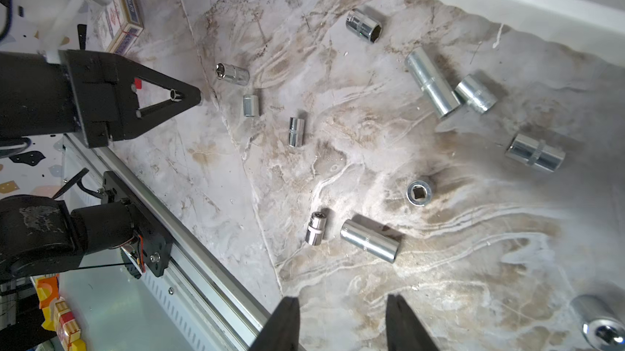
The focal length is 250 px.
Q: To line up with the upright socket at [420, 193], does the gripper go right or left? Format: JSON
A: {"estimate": "right"}
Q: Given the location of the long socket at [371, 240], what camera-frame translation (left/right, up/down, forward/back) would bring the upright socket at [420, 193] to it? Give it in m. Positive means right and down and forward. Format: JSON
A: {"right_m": -0.031, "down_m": 0.037, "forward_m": 0.027}
